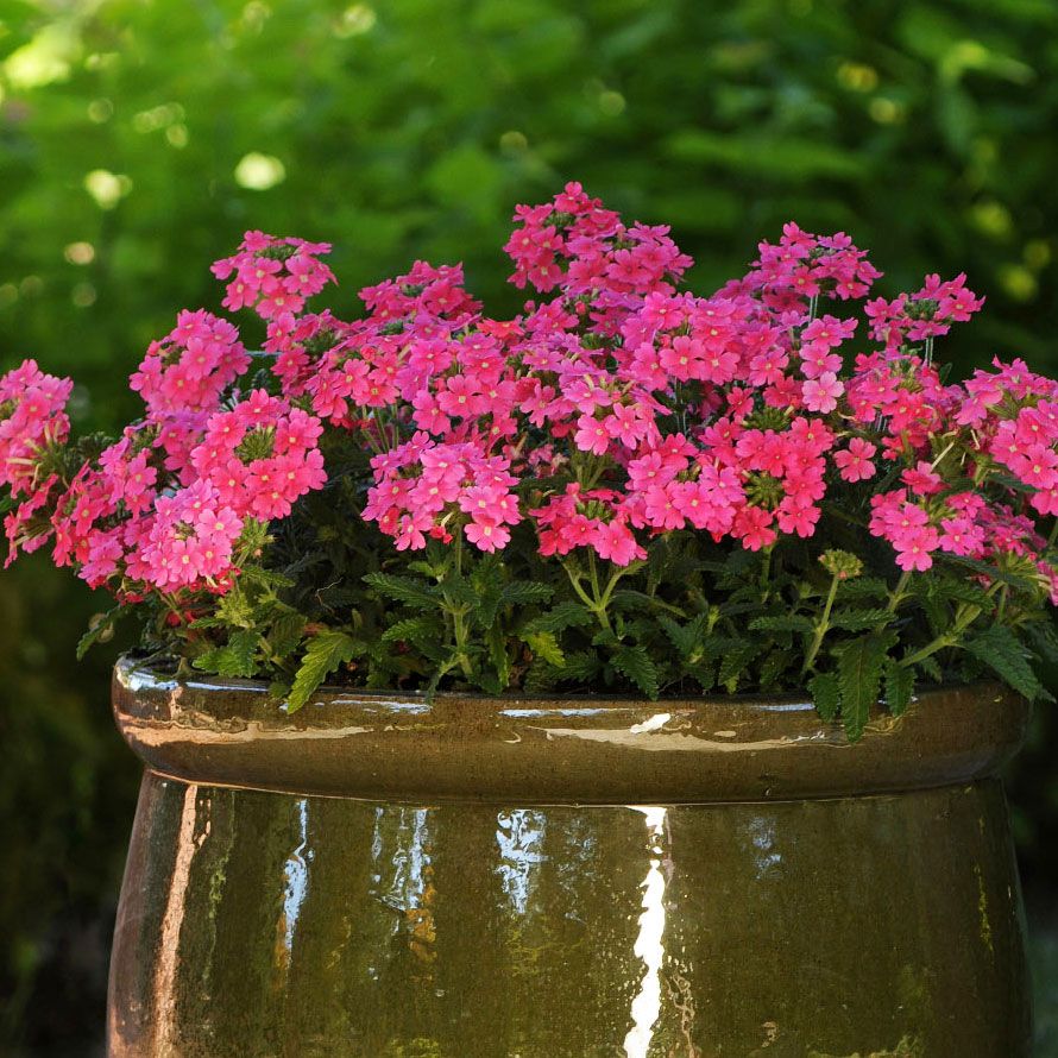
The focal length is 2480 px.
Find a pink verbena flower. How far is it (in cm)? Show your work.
Location: (260, 455)
Edges: (191, 463), (319, 451)
Size in the image = sqrt((319 - 191)^2 + (463 - 451)^2) = 129 px
Physical size ≈ 4.8 cm
Distance = focal length * physical size / size in the image = 2480 * 4.8 / 129 = 92.3 cm
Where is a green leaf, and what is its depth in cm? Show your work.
Location: (861, 679)
Edges: (849, 740), (870, 635)
Size in the image = sqrt((870 - 849)^2 + (740 - 635)^2) = 107 px
Physical size ≈ 3.9 cm
Distance = focal length * physical size / size in the image = 2480 * 3.9 / 107 = 90.4 cm
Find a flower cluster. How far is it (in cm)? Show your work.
Location: (274, 275)
Edges: (218, 278), (328, 268)
Size in the image = sqrt((328 - 218)^2 + (278 - 268)^2) = 110 px
Physical size ≈ 4.6 cm
Distance = focal length * physical size / size in the image = 2480 * 4.6 / 110 = 103.7 cm
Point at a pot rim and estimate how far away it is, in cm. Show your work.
Location: (555, 742)
Edges: (120, 728), (1012, 749)
Size in the image = sqrt((1012 - 120)^2 + (749 - 728)^2) = 892 px
Physical size ≈ 32.5 cm
Distance = focal length * physical size / size in the image = 2480 * 32.5 / 892 = 90.4 cm
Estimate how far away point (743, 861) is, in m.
0.903
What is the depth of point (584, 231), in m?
1.067
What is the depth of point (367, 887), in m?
0.910
